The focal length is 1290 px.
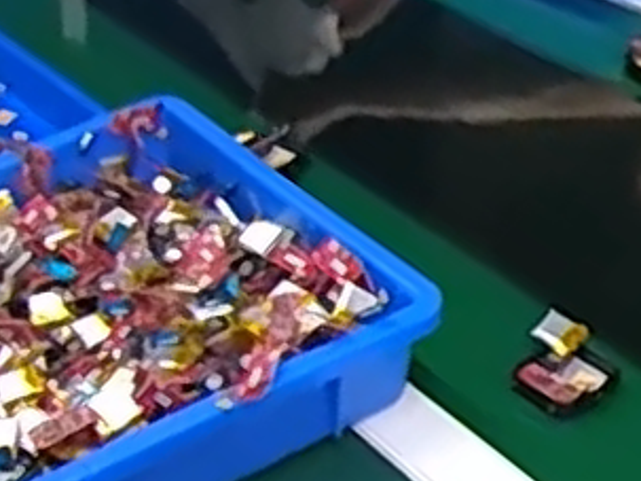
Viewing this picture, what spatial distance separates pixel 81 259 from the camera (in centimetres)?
64.7

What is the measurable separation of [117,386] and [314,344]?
0.09m

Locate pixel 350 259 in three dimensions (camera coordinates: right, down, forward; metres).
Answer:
(0.013, 0.009, 0.610)

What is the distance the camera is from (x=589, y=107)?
4.476 feet

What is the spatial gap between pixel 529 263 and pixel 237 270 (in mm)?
1005

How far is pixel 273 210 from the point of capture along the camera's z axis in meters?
0.68

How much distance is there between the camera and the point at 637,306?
1.59 meters

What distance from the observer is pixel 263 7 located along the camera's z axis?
151.4 cm

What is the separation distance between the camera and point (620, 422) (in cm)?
60.9

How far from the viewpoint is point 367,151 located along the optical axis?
4.859ft

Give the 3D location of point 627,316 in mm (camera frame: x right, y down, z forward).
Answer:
(365, 93, 1603)

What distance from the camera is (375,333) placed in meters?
0.56

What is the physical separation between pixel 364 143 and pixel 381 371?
907 mm

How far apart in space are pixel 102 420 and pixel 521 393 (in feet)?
0.68

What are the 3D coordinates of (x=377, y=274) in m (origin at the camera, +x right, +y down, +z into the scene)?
(0.026, 0.016, 0.606)

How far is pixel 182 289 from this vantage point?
616 millimetres
